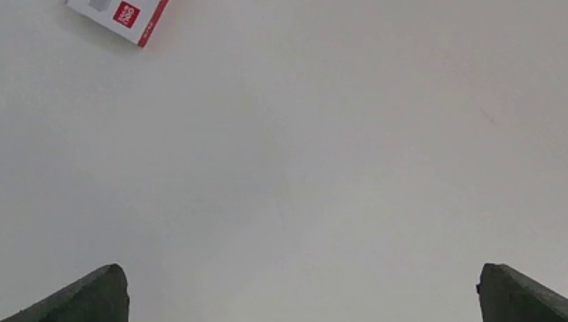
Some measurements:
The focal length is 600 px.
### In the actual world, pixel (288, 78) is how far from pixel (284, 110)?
15 millimeters

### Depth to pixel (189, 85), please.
292 millimeters

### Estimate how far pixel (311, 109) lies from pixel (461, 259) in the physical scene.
97 millimeters

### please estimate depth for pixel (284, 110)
284 millimeters

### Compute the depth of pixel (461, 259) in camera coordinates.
268 millimeters

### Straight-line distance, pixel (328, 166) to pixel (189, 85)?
77 millimeters

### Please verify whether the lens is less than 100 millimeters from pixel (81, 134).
no

